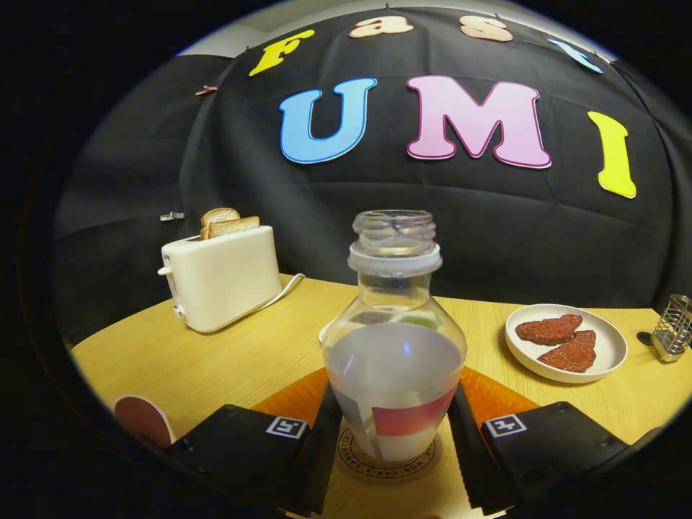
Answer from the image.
What's the range from the camera to the spot at pixel (378, 207)? Report lengths in cm. Leave out the unit. Answer: 54.5
The cream toaster @ (219, 277) vs the orange mat @ (291, 400), which is nearer the lens? Answer: orange mat
What's the distance from my viewpoint to the white plate @ (565, 342)? Report lengths in cm. Leave out the unit. Answer: 18.2
How far away does the spot at pixel (466, 119) sit from the point where this was shot? Report lengths in cm. Leave out the unit. Answer: 40.1
How far from the camera would you say the wooden table @ (219, 360) is? Report lengths in cm. Leave out the unit. Answer: 27.6
